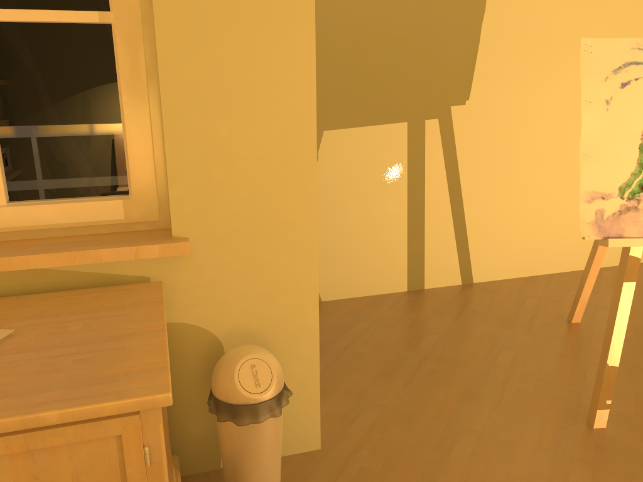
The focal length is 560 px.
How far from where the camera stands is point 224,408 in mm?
1589

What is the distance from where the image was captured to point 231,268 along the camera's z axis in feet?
5.81

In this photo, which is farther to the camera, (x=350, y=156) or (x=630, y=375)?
(x=350, y=156)

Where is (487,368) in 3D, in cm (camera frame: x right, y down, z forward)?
(78, 60, 261)

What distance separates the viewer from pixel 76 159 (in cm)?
170

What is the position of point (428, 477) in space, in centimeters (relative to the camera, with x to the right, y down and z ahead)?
(36, 80, 189)

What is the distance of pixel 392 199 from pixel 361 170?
0.28 metres

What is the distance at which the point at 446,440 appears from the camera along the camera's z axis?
2.09 metres

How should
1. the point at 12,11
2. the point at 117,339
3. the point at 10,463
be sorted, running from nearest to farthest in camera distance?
the point at 10,463 < the point at 117,339 < the point at 12,11

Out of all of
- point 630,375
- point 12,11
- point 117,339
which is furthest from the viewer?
point 630,375

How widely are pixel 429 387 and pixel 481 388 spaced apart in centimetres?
23

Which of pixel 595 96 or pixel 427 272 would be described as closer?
pixel 595 96

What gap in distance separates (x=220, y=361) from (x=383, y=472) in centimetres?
73

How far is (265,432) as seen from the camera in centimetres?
162

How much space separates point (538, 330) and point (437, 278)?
0.80 m

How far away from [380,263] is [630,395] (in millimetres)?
1562

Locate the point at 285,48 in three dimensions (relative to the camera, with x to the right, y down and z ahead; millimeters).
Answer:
(-107, -570, 1648)

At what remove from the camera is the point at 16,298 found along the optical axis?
1553 mm

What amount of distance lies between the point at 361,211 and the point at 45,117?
2036 mm

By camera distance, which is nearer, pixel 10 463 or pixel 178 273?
pixel 10 463

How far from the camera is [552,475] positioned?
189 cm

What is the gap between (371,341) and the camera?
291 centimetres

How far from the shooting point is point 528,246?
3.80 m
